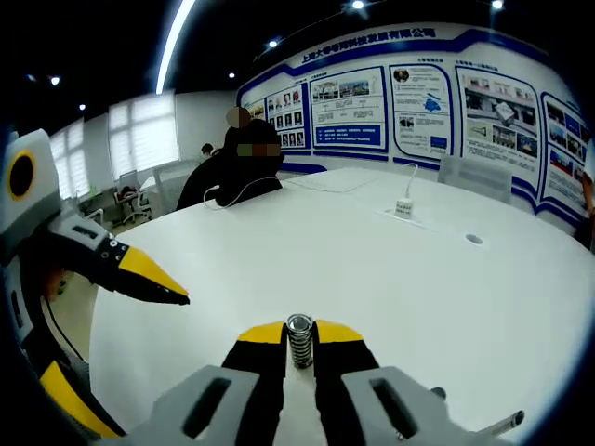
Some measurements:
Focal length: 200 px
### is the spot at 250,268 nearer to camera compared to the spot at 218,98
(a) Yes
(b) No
(a) Yes

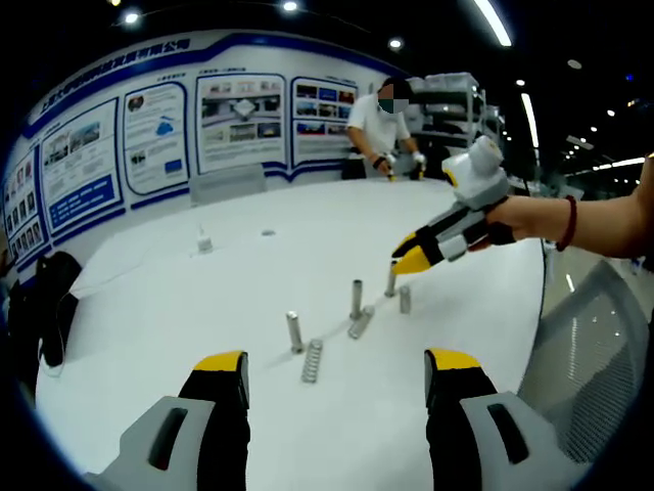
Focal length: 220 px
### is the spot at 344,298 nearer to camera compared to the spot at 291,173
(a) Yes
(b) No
(a) Yes

